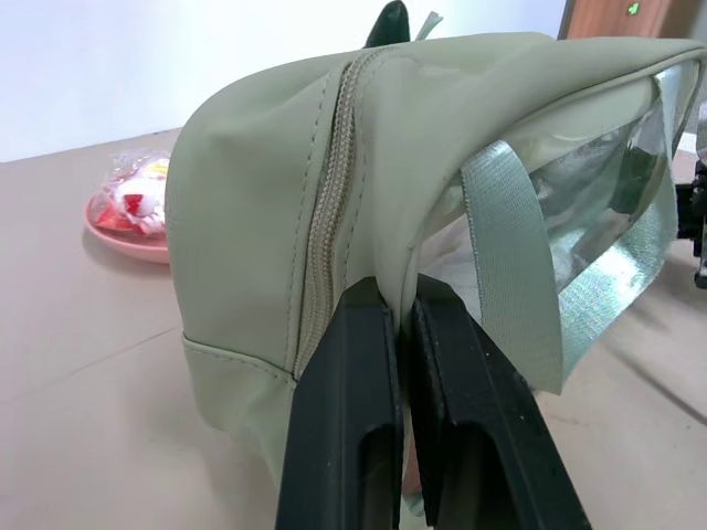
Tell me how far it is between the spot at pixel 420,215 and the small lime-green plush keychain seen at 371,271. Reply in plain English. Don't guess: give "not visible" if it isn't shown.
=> not visible
Could you work out the distance between the spot at pixel 412,107 and the spot at pixel 677,389? Reply in plain English.
=> A string stretched from the spot at pixel 412,107 to the spot at pixel 677,389 would measure 0.247 m.
Locate the pink round plate and estimate the distance from the camera (m). Don't guess: give "not visible" if it isn't shown.
=> 119,241, 0.337 m
